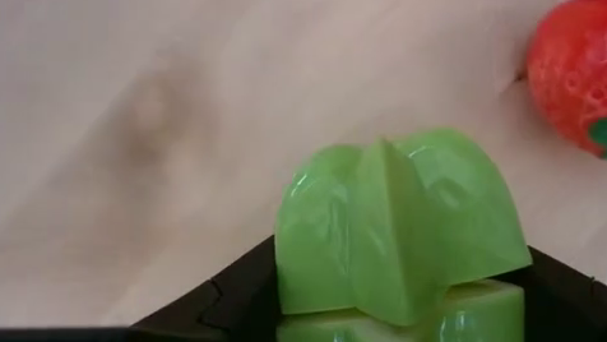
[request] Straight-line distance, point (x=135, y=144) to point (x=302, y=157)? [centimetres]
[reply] 5.5
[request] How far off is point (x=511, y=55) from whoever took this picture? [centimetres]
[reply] 12.0
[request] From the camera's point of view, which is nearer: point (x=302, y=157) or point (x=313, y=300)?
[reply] point (x=313, y=300)
